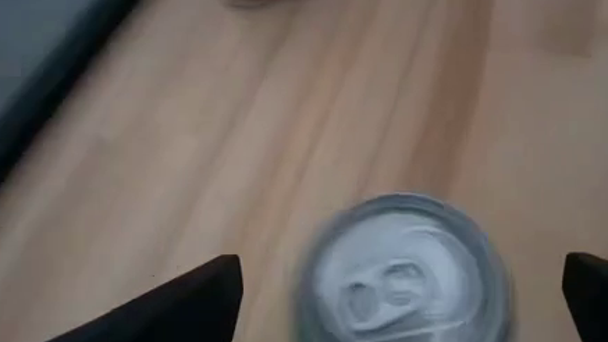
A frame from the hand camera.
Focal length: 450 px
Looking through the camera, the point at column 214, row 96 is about 12.8 in away.
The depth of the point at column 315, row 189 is 10.7 in.
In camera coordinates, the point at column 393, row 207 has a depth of 5.0 in.
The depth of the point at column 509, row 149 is 10.2 in.
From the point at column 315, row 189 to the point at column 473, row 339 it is 6.8 in.
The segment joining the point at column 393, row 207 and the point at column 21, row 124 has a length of 11.8 in.
